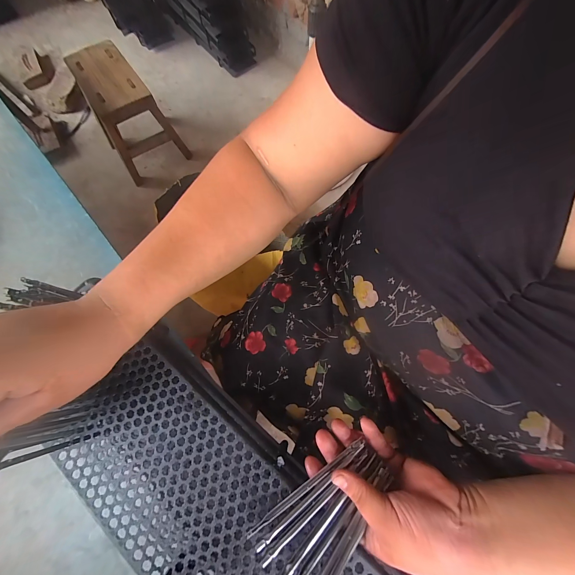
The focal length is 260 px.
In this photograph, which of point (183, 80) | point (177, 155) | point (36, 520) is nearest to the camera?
point (36, 520)

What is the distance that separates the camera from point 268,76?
116.0 cm

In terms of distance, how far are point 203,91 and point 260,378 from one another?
50.99 inches

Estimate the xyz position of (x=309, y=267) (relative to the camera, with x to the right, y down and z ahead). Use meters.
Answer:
(0.032, -0.030, 0.374)

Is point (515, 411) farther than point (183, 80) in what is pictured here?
No

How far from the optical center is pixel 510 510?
0.213 meters

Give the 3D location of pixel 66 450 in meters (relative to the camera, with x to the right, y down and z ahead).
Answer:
(-0.222, 0.164, 0.260)

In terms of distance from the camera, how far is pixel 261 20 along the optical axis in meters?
1.118

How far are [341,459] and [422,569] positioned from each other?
9.1 cm

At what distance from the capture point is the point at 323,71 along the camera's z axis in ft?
0.619

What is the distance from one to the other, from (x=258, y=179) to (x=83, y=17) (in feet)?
5.740

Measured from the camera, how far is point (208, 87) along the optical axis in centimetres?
112.8

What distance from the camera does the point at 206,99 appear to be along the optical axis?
111.5 centimetres

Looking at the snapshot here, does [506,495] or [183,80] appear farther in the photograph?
[183,80]

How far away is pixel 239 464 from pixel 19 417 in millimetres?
178

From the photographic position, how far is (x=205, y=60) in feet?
3.893

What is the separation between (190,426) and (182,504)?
0.213 ft

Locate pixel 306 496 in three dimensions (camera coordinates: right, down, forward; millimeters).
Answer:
(17, 194, 239)

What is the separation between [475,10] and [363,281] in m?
0.217

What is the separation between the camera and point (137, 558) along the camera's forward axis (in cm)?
23.3

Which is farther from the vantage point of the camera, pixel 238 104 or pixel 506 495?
pixel 238 104

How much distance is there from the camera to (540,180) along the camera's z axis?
0.143 metres

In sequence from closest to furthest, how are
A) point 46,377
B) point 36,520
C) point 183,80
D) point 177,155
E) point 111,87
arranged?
point 46,377 → point 36,520 → point 111,87 → point 177,155 → point 183,80
